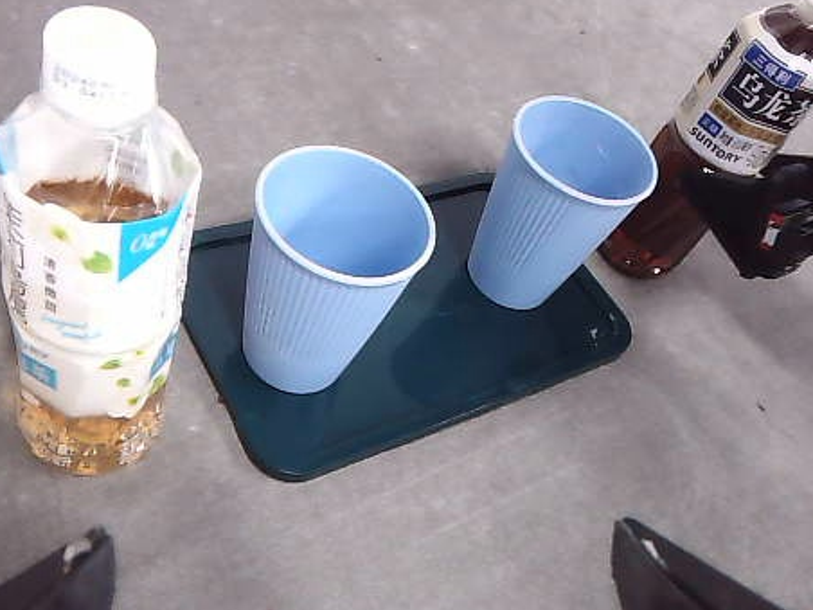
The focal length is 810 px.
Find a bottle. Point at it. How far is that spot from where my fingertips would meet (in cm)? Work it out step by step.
Where the fingertips would meet: at (372, 548), depth ≈ 12.3 cm
Bottle: at (94, 170), depth ≈ 24.6 cm
Forward = object depth − fingertip depth = 24.6 − 12.3 = 12.3 cm
Right of the fingertips ≈ -8.3 cm
Down from the fingertips ≈ -8.4 cm
Distance = √(forward² + right² + down²) = √(12.3² + (-8.3)² + (-8.4)²) = 17.1 cm
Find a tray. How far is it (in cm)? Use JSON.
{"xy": [450, 355], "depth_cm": 47.4}
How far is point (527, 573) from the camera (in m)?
0.411
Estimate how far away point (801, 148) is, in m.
0.731
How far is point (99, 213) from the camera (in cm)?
24.8
